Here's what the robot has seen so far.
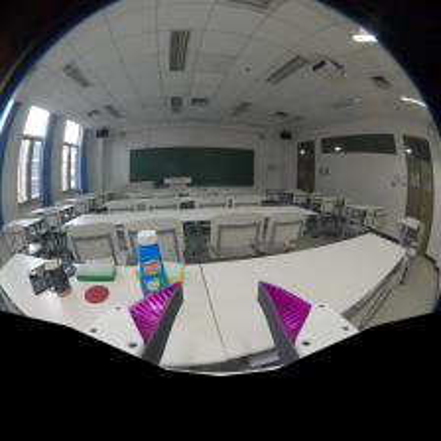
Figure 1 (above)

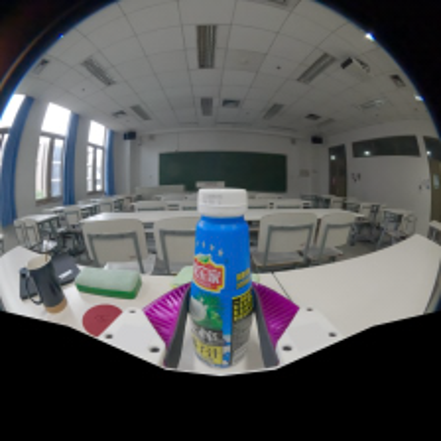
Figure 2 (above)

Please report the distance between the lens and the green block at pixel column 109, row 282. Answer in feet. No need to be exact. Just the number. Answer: 1
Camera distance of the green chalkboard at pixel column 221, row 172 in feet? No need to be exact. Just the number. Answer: 19
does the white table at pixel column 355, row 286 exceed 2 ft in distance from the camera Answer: No.
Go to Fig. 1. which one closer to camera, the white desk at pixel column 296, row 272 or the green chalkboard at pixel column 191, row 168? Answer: white desk
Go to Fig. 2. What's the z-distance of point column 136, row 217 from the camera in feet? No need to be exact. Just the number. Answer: 4
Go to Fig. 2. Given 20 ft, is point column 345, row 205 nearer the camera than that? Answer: Yes.
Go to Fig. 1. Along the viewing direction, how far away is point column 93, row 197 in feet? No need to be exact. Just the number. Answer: 10
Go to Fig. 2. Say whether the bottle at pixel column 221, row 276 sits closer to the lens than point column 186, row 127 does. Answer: Yes.
